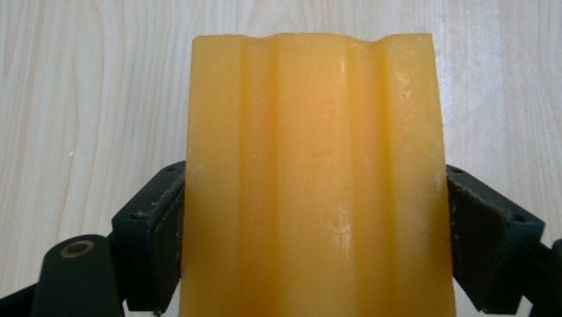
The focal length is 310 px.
In camera coordinates, the table at <71, 95> has a depth of 8.0 inches.
In camera coordinates, the block at <315, 186> has a depth of 3.0 inches.
In camera coordinates, the spot at <490, 46> has a depth of 7.2 inches.
In camera coordinates, the spot at <54, 198> has a depth of 7.7 inches.
